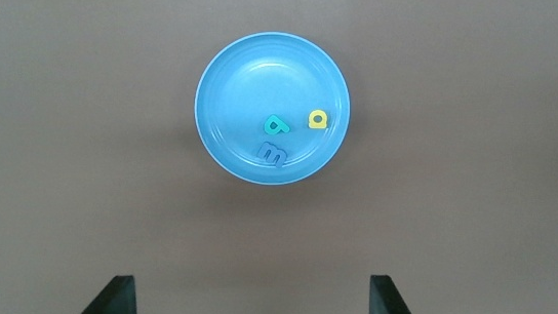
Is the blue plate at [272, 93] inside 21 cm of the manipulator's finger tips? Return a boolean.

false

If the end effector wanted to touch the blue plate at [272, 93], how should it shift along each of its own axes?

0.1 cm to the right, 8.3 cm up, 37.0 cm forward

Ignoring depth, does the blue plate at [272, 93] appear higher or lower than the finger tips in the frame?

higher

